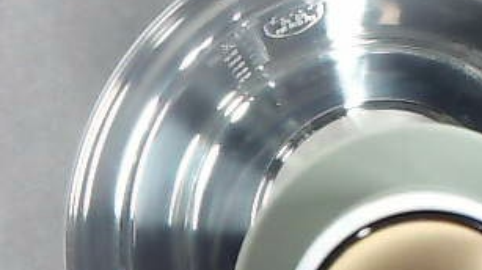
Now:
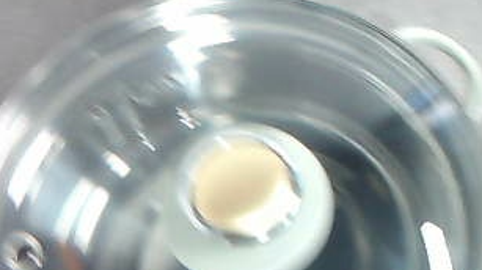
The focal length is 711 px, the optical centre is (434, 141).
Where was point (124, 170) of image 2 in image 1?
[246, 110]
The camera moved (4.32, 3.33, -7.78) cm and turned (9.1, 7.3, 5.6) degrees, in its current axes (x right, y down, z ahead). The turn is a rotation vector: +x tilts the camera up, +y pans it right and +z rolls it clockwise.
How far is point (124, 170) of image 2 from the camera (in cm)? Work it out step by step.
Same point in image 1: (246, 110)
Lens distortion: small
Corrected for the turn = (246, 110) rotated by (-9.1, -7.3, -5.6) degrees = (147, 249)
Disparity in y = 249 - 170 = 79 px
Pixels from centre = 249 - 141 = 108 px
Depth = (focal length * move down - pixels from centre * move ahead) / disparity = (711 * 3.33 - 108 * (-7.78)) / 79 = (2367.63 - (-840.24)) / 79 = 3207.87 / 79 = 40.6 cm
